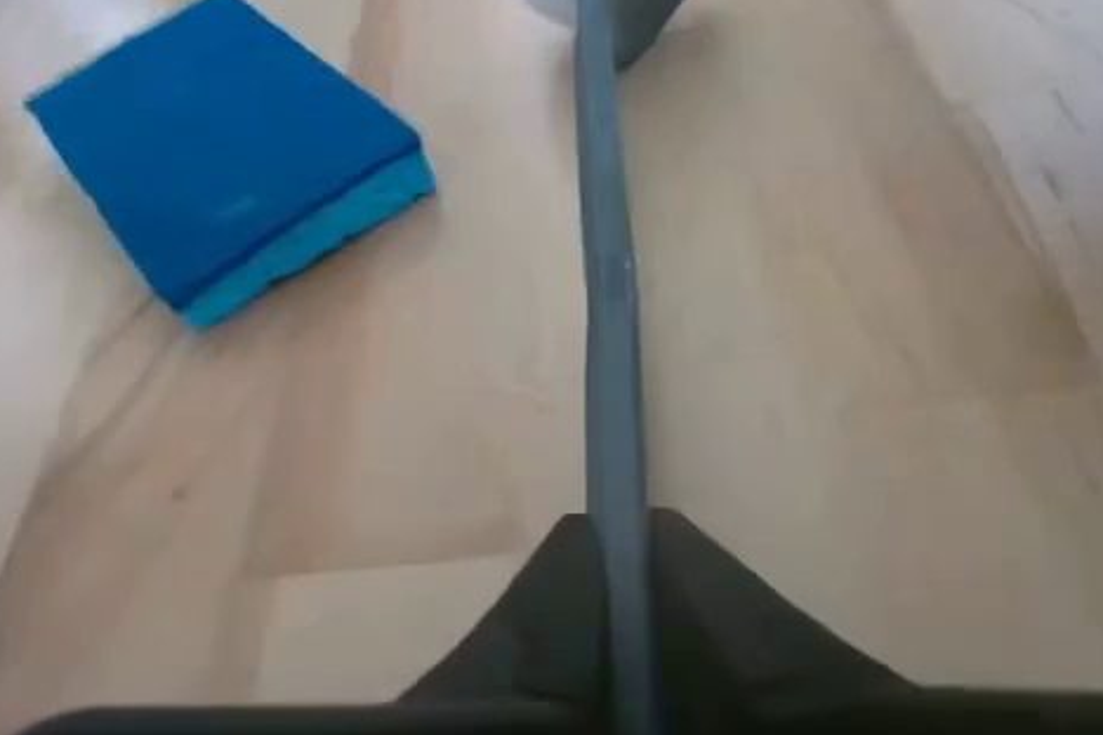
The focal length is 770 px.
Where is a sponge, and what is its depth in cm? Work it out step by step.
Pixel: (236, 154)
Edge pixels: (106, 221), (343, 77)
Size in pixels = sqrt((343 - 106)^2 + (221 - 77)^2) = 277 px
True size: about 6.3 cm
Depth = focal length * true size / size in pixels = 770 * 6.3 / 277 = 17.5 cm
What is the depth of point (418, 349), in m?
0.146
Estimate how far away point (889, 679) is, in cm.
6.2
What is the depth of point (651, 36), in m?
0.189
